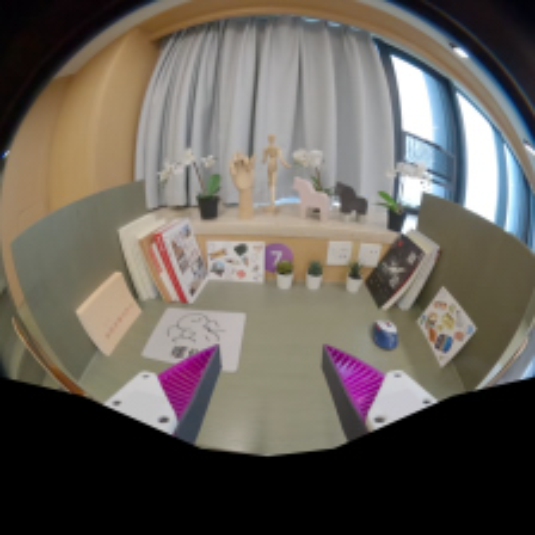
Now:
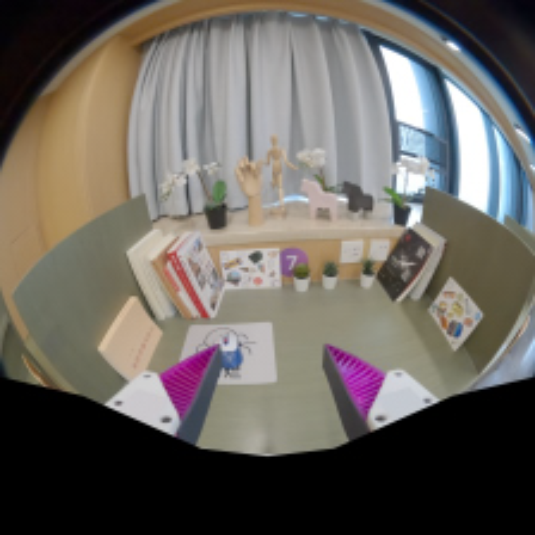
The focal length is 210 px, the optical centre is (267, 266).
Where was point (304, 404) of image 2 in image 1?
[260, 399]
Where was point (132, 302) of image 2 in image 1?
[116, 276]
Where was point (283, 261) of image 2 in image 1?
[267, 256]
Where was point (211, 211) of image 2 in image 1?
[203, 200]
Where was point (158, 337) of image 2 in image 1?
[136, 315]
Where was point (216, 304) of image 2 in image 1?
[195, 290]
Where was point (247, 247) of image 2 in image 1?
[233, 238]
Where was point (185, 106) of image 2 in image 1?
[194, 102]
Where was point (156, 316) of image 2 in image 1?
[139, 296]
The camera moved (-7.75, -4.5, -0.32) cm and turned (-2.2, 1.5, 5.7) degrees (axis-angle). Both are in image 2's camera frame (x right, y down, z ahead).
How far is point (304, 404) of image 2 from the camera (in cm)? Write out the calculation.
Match in image 1: (260, 399)
Lens distortion: too large to triangulate
Estimated depth: about 37.7 cm
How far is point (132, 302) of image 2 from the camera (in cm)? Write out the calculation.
Match in image 1: (116, 276)
Lens distortion: too large to triangulate
Estimated depth: about 49.2 cm
